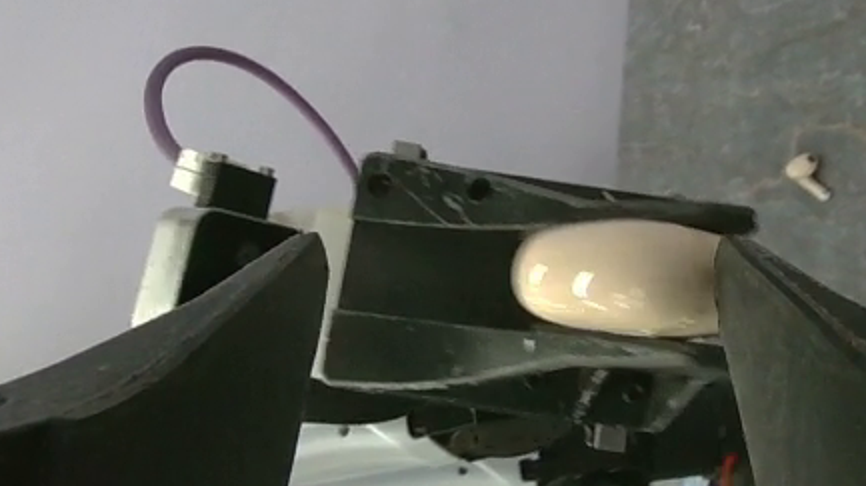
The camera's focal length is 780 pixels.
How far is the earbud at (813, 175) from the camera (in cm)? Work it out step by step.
Real size ≈ 2.8 cm
Edges: (790, 158), (829, 188)
Size in pixels = √((829 - 790)² + (188 - 158)²) = 49 px
Distance = focal length · real size / size in pixels = 780 · 2.8 / 49 = 44.6 cm
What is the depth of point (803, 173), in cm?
45.4
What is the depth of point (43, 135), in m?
0.68
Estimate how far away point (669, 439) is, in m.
0.51
